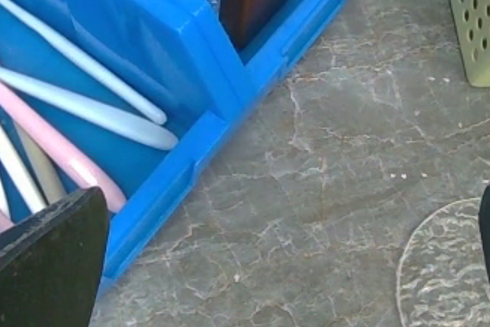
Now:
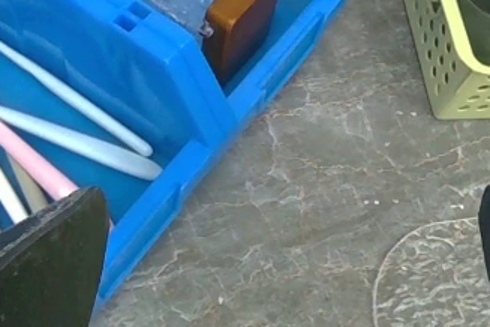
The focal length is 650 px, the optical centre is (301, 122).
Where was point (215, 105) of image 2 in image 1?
[232, 75]
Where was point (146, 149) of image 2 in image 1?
[160, 116]
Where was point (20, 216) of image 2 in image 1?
[27, 188]
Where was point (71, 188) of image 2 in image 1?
[80, 159]
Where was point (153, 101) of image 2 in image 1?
[166, 69]
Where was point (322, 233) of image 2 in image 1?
[345, 208]
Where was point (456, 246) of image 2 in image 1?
hidden
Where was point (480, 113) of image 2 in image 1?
out of view
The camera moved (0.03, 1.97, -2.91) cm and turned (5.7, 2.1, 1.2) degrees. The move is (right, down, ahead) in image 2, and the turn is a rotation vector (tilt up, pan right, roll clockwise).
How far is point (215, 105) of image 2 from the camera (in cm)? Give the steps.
Match in image 1: (232, 75)
Lens distortion: small
Corrected for the turn = (232, 75) rotated by (-5.7, -2.1, -1.2) degrees = (208, 141)
Shift in y = 141 - 105 = 36 px
Pixels from centre = 141 - 122 = 19 px
Depth = (focal length * move down - pixels from centre * move ahead) / shift = (650 * 1.97 - 19 * (-2.91)) / 36 = (1280.5 - (-55.29)) / 36 = 1335.79 / 36 = 37.1 cm
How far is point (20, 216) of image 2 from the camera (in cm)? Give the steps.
Match in image 1: (27, 188)
Lens distortion: small
Corrected for the turn = (27, 188) rotated by (-5.7, -2.1, -1.2) degrees = (-4, 262)
Shift in y = 262 - 216 = 46 px
Pixels from centre = 262 - 122 = 140 px
Depth = (focal length * move down - pixels from centre * move ahead) / shift = (650 * 1.97 - 140 * (-2.91)) / 46 = (1280.5 - (-407.4)) / 46 = 1687.9 / 46 = 36.7 cm
